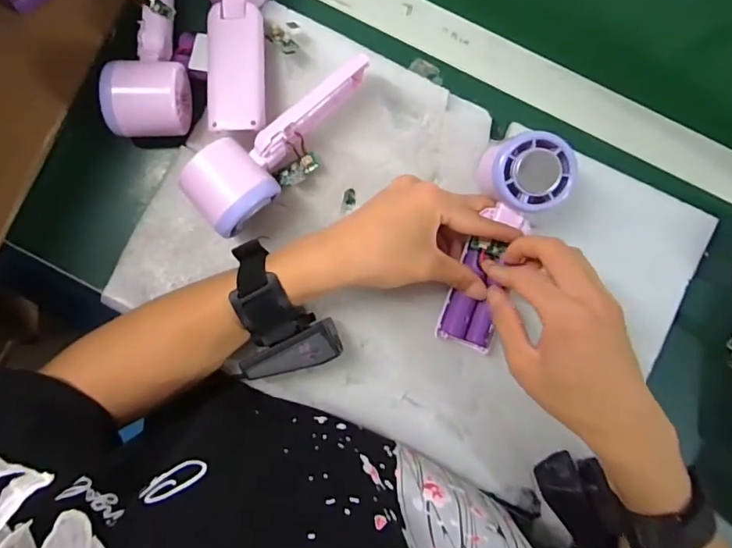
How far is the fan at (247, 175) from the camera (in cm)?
36.7
